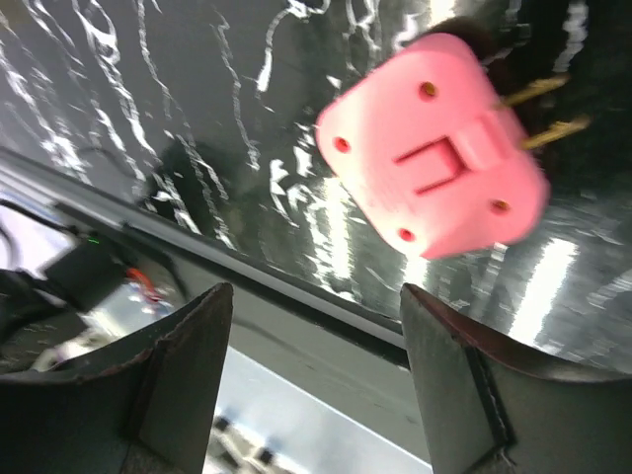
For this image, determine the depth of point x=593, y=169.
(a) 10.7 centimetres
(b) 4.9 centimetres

(a)

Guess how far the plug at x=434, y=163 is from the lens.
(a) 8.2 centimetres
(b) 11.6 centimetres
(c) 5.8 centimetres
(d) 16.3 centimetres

(b)

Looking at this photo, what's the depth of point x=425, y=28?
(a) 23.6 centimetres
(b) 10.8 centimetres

(b)

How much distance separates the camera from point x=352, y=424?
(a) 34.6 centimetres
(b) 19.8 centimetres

(a)

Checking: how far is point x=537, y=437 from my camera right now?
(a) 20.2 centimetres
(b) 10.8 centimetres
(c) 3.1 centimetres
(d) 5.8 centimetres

(d)

